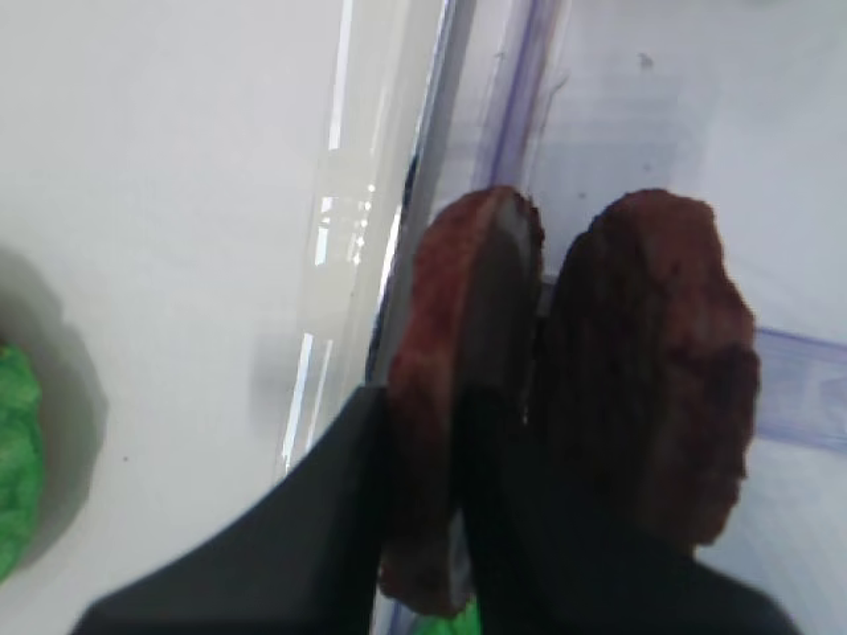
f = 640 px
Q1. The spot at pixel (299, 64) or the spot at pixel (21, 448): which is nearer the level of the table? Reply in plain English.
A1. The one that's lower is the spot at pixel (299, 64).

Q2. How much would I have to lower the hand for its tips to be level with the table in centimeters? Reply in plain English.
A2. To bring its tips level with the table, the hand must descend 7.0 centimetres.

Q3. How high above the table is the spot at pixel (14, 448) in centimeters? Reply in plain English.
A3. The spot at pixel (14, 448) is 2.3 centimetres above the table.

